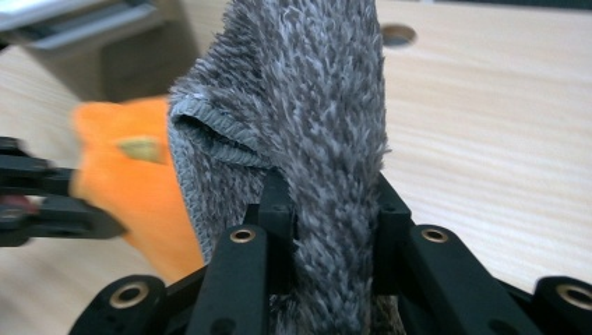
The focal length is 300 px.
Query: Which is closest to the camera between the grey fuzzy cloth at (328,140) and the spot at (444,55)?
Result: The grey fuzzy cloth at (328,140).
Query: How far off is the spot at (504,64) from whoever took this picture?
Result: ~0.302 metres.
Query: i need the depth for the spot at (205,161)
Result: ~0.100 metres.
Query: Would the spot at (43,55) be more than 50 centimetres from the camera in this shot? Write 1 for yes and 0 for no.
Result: 0
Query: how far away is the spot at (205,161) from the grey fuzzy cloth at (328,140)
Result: ~0.047 metres.
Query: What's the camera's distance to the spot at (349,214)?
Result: ~0.071 metres.
